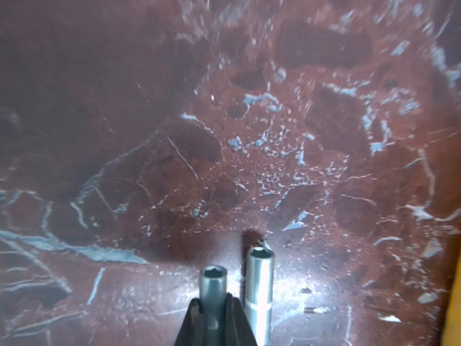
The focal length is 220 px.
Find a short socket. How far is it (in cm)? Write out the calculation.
Location: (260, 256)
Edge pixels: (245, 295), (272, 297)
Span in pixels = sqrt((272 - 245)^2 + (297 - 295)^2) = 27 px
Actual span ≈ 1.4 cm
Distance = focal length * actual span / span in pixels = 220 * 1.4 / 27 = 11.4 cm
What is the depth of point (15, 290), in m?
0.115
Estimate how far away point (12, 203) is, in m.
0.108
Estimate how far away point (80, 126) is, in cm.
10.7
